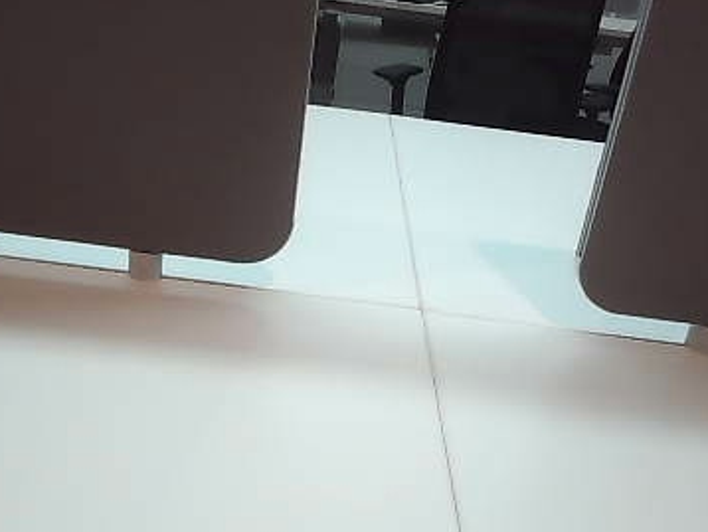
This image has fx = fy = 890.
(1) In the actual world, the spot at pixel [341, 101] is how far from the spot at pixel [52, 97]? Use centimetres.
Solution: 324.4 centimetres.
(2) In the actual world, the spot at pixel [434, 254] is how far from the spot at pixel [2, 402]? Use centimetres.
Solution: 41.0 centimetres.
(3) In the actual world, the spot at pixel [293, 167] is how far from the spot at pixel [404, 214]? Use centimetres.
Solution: 28.6 centimetres.
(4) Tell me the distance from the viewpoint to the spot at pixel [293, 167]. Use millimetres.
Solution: 595 millimetres.
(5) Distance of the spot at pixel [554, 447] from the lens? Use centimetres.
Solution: 49.2 centimetres.
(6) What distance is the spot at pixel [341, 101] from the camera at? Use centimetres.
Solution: 376.2 centimetres.
